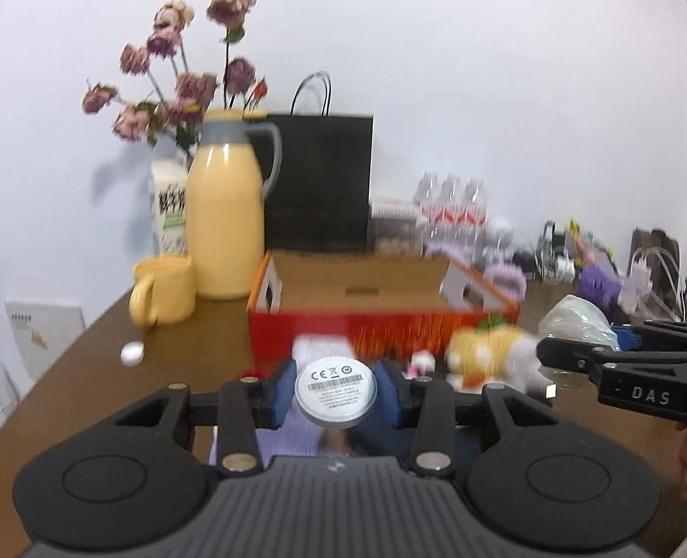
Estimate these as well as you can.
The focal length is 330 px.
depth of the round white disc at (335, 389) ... 5.3in
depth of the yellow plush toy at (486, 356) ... 12.8in
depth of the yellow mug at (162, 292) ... 16.5in
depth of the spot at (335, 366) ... 5.7in
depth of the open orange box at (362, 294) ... 22.9in
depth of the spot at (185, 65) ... 23.6in
